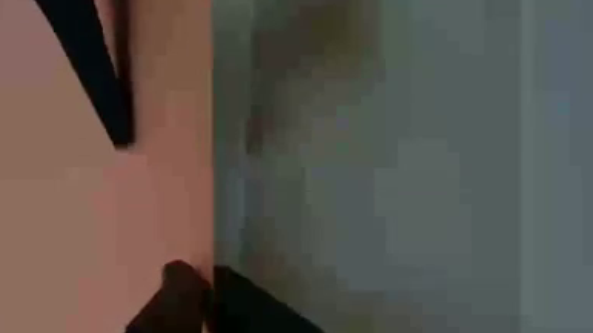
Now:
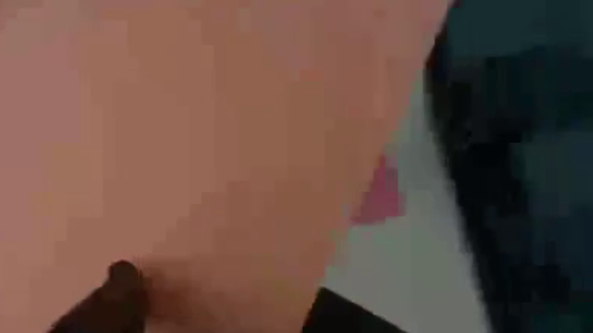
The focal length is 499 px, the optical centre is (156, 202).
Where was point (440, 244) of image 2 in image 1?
out of view
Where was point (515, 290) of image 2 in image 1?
out of view
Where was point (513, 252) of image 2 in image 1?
out of view
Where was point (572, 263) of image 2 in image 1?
out of view
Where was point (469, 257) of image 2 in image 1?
out of view
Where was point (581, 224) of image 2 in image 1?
out of view
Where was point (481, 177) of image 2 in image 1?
out of view
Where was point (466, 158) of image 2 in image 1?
out of view
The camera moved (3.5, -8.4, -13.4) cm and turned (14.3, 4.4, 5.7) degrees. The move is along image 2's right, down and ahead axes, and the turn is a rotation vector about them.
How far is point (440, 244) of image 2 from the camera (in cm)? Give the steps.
In image 1: out of view, so can't triangulate
Depth by eye ≈ 31.7 cm
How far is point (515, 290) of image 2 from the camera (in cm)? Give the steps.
In image 1: out of view, so can't triangulate
Depth by eye ≈ 30.0 cm
